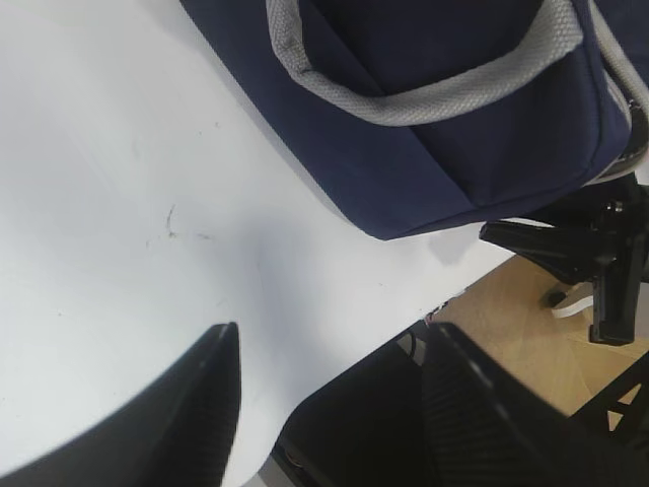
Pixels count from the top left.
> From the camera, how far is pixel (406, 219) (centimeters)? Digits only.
27.7
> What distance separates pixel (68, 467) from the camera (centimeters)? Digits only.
6.4
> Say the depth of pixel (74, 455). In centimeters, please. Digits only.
6.7
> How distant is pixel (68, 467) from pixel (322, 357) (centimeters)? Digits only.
31.0
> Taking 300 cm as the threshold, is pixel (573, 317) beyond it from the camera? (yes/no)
no
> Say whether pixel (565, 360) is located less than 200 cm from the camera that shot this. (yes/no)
yes
